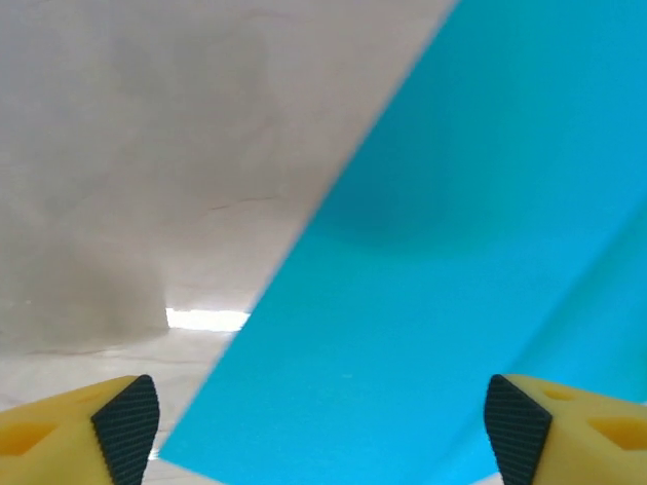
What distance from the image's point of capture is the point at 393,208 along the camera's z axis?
113 millimetres

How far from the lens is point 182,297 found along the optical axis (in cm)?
10.5

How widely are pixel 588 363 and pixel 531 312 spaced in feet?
0.153

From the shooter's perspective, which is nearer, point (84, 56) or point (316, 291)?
point (84, 56)

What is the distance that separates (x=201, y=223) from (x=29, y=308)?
0.046 meters

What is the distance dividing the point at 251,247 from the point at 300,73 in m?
0.044

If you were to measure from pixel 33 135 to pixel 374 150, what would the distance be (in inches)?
3.04

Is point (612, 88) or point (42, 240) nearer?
point (42, 240)

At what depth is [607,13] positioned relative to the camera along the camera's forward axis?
110 mm

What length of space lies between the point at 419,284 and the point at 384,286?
0.47 inches

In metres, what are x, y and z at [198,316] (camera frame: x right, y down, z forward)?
(-0.034, 0.020, 0.108)

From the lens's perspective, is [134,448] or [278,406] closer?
[134,448]

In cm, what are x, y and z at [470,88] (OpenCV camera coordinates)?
(3.9, -4.1, 10.7)

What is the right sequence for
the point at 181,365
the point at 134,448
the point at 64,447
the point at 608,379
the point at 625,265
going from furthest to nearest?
the point at 608,379 > the point at 625,265 > the point at 181,365 > the point at 134,448 > the point at 64,447

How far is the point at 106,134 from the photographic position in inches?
3.40

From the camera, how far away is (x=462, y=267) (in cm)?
12.8

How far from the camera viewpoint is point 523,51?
0.352 ft

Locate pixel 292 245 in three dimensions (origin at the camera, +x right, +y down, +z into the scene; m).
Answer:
(-0.008, 0.001, 0.108)

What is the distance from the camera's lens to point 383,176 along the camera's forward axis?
108 mm

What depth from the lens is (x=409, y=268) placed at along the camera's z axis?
0.400ft

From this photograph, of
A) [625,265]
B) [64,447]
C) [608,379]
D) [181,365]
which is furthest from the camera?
[608,379]

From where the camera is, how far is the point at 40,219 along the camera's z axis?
8.8 cm

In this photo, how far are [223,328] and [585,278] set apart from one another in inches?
5.04
